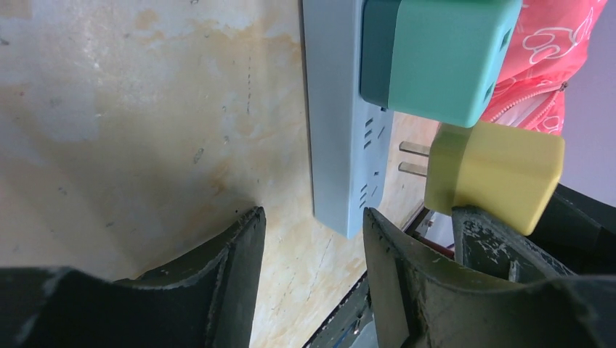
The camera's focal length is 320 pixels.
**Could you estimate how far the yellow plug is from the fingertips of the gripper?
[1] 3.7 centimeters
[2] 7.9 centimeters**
2

